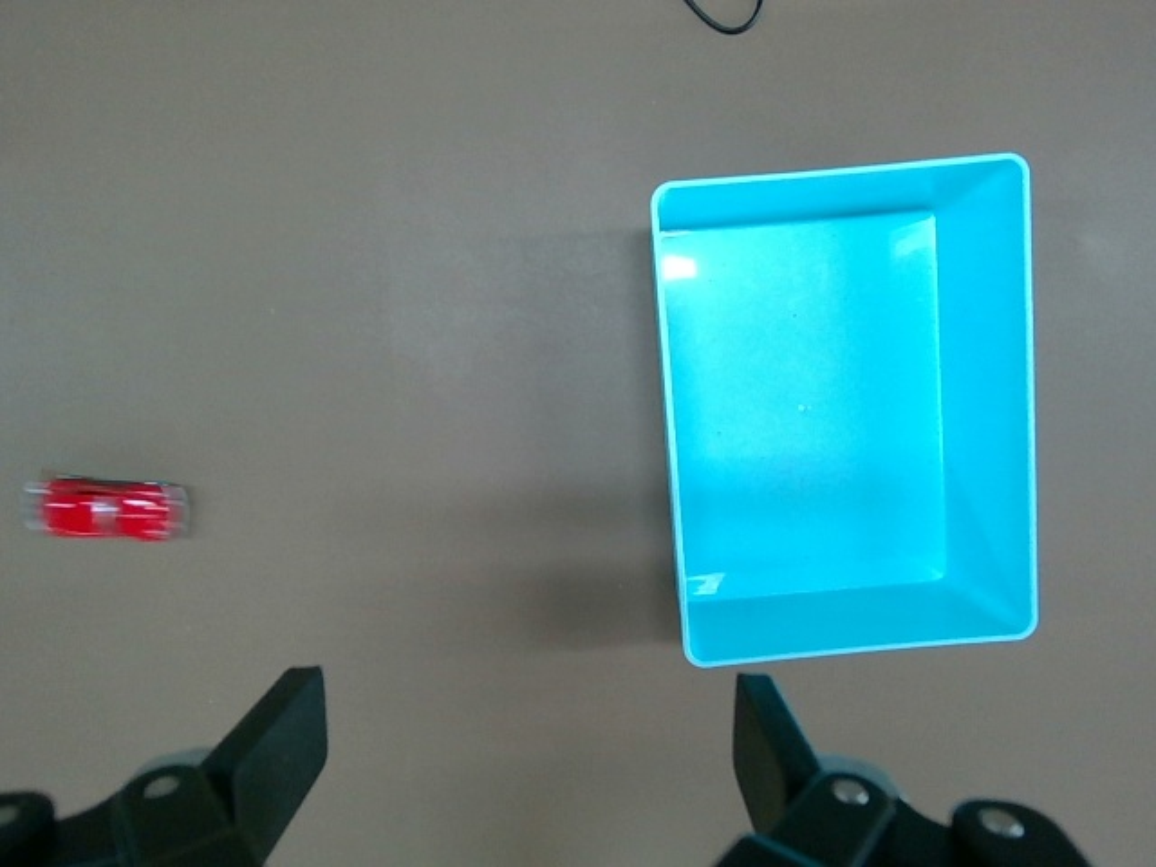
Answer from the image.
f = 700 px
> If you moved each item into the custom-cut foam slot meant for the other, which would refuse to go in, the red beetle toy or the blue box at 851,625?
The blue box.
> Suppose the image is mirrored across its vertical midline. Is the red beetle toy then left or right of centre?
Right.
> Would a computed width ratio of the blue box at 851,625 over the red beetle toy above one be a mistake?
No.
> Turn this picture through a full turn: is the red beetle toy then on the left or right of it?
Left.
